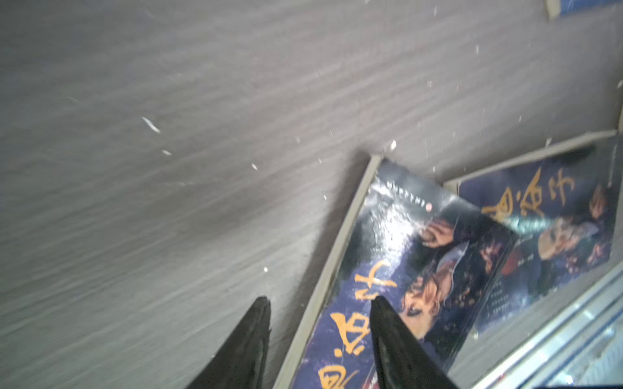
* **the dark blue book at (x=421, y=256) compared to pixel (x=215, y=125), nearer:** Pixel (x=215, y=125)
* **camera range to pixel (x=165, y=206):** 144 mm
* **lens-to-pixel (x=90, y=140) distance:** 131 mm
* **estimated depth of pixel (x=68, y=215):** 131 mm
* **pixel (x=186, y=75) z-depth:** 142 mm
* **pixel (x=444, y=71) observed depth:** 196 mm
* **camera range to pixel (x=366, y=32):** 173 mm
